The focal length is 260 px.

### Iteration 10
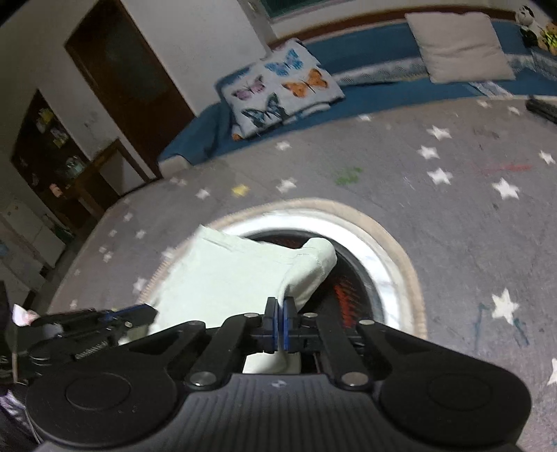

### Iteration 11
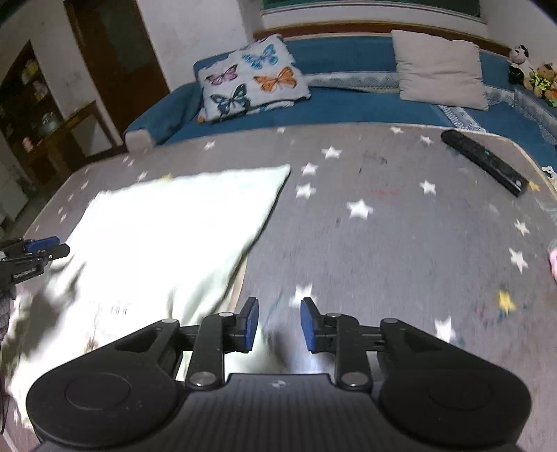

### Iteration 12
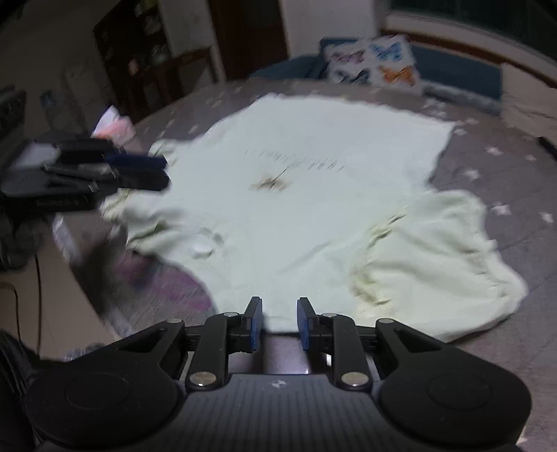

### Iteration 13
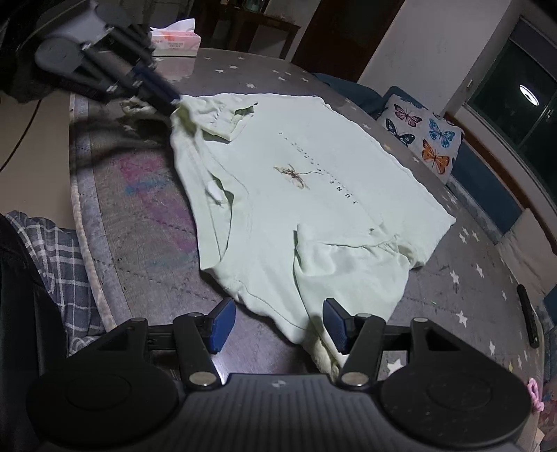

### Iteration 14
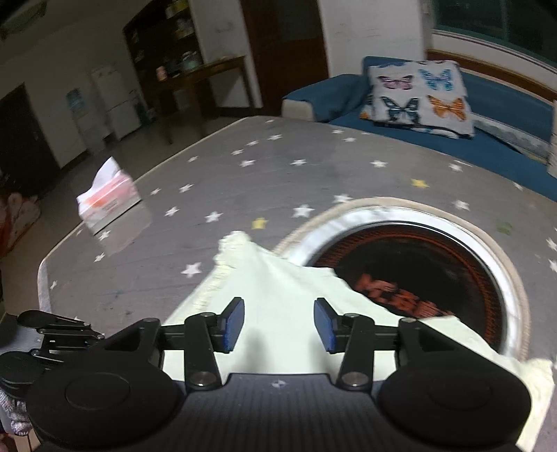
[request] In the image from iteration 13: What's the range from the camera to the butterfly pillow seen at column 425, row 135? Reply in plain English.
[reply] From the lens, the butterfly pillow seen at column 425, row 135 is about 141.0cm away.
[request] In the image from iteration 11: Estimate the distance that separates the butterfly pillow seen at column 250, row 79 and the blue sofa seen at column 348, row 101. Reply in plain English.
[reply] Going straight from the butterfly pillow seen at column 250, row 79 to the blue sofa seen at column 348, row 101 covers 58.6cm.
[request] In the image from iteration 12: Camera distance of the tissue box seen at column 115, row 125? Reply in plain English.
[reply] The picture puts the tissue box seen at column 115, row 125 at a depth of 49.2cm.
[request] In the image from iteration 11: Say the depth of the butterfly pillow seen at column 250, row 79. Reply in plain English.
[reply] The camera sees the butterfly pillow seen at column 250, row 79 at a depth of 130.3cm.
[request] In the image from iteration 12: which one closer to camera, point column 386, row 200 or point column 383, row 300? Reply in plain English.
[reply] Looking at point column 386, row 200 and point column 383, row 300, what sits nearer the lens is point column 383, row 300.
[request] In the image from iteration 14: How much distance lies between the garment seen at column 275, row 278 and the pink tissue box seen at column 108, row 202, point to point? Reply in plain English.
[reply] The vector from the garment seen at column 275, row 278 to the pink tissue box seen at column 108, row 202 has a length of 36.5cm.
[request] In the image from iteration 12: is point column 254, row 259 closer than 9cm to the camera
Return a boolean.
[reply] false
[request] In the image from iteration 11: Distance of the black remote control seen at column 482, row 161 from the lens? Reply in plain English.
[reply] Relative to the camera, the black remote control seen at column 482, row 161 sits at a depth of 27.6cm.
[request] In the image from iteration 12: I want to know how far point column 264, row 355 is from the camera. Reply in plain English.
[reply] The camera is separated from point column 264, row 355 by 16.7cm.
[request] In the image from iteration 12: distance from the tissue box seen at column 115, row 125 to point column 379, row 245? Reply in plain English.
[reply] The tissue box seen at column 115, row 125 and point column 379, row 245 are 63.1cm apart.
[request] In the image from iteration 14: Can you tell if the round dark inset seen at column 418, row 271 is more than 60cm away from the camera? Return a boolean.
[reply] false
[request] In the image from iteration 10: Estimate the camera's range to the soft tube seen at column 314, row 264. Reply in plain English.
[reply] The camera's distance to the soft tube seen at column 314, row 264 comes out to 18.3cm.
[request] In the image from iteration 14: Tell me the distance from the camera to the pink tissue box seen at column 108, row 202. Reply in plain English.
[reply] The z-distance from the camera to the pink tissue box seen at column 108, row 202 is 40.9cm.
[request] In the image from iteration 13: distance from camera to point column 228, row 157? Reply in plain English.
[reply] Looking through the camera, point column 228, row 157 is about 26.7cm away.
